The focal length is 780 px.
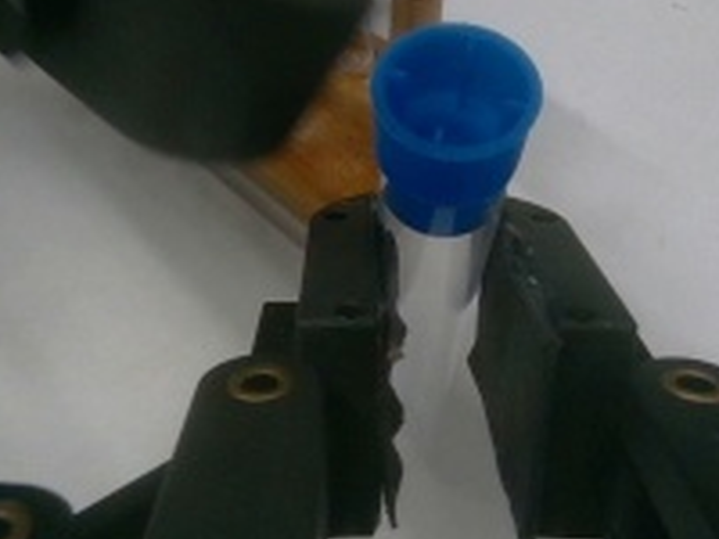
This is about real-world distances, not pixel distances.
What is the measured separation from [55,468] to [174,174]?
0.098 m

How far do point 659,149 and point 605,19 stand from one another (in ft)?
0.214

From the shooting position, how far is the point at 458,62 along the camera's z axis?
0.254 ft

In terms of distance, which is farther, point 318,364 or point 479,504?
point 479,504

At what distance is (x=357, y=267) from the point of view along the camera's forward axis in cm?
8.6

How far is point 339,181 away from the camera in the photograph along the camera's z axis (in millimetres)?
233

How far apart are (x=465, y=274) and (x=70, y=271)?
0.171 meters

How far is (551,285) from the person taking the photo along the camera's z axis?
83mm

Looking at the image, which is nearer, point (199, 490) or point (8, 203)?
point (199, 490)

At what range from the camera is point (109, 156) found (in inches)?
10.08

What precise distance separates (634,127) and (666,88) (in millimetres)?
25

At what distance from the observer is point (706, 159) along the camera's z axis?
260 millimetres

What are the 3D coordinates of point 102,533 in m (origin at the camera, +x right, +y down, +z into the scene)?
(-0.021, 0.022, 0.065)

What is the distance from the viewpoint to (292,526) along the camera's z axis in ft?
0.185

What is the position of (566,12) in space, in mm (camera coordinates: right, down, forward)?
(80, -99, 297)

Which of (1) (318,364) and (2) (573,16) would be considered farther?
(2) (573,16)

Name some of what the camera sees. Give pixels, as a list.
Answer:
- clear tube (436,264)

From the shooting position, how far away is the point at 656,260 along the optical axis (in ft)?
0.783
